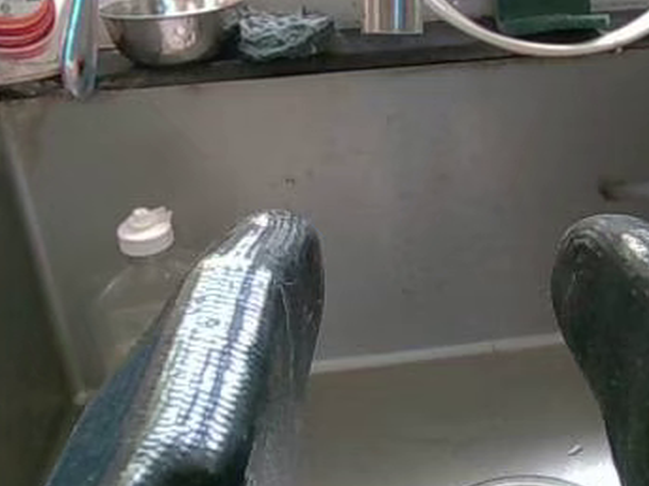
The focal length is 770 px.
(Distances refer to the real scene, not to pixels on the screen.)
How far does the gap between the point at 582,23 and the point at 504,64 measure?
2.13 inches

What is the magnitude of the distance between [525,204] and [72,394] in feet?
1.089

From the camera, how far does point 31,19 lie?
42.8 cm

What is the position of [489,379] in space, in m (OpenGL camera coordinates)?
(0.115, -0.095, -0.525)

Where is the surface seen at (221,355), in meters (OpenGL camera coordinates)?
(-0.008, -0.009, -0.065)

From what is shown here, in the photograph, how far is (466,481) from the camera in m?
0.455

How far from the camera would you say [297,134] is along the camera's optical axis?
465 mm

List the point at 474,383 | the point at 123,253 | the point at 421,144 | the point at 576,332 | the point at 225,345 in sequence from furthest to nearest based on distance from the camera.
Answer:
the point at 474,383, the point at 421,144, the point at 123,253, the point at 576,332, the point at 225,345

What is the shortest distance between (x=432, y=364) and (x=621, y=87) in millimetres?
231

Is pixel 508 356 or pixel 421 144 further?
pixel 508 356

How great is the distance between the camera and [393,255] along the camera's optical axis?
1.673ft

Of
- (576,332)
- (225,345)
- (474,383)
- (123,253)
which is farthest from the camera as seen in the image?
(474,383)

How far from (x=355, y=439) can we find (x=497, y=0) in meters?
0.297

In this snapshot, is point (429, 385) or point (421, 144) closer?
point (421, 144)

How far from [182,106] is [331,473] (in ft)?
0.781

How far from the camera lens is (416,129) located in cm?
46.9

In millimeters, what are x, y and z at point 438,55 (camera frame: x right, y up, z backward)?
(69, 113, -450)

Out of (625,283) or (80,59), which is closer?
(625,283)

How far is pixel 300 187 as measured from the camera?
482 mm

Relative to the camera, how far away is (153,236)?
41.8 centimetres

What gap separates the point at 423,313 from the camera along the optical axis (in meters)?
0.533

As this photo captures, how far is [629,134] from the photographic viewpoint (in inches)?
18.89
